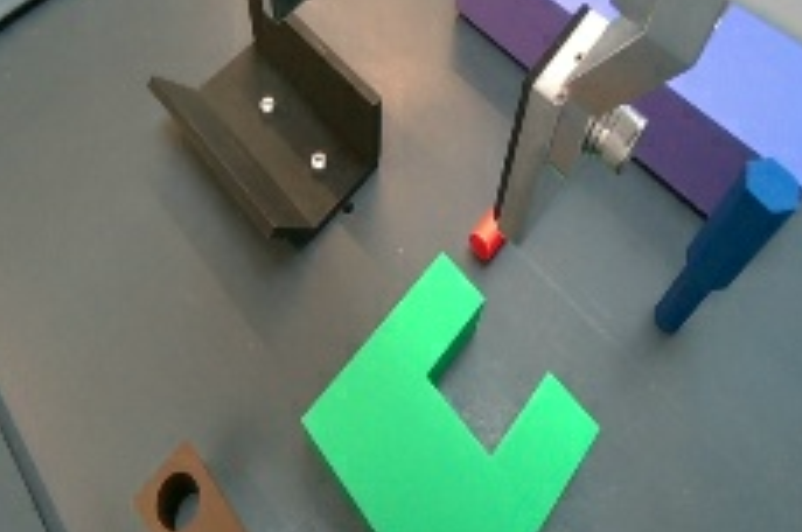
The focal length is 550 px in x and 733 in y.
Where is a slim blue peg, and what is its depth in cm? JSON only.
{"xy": [765, 194], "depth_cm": 22.5}
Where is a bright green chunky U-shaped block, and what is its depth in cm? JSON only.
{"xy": [457, 519], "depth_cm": 23.7}
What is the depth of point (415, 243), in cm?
33.0
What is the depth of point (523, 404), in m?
0.288
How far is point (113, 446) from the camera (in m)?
0.279
